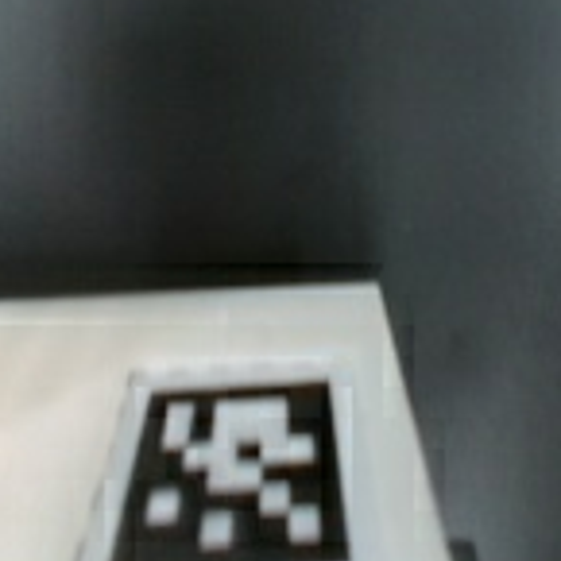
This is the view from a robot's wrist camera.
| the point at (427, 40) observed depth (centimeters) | 9.0 |
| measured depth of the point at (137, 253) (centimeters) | 9.4 |
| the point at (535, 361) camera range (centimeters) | 9.8 |
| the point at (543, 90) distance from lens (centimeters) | 9.1 |
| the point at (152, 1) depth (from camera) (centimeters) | 8.8 |
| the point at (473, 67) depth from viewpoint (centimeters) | 9.0 |
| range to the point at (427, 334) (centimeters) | 9.7 |
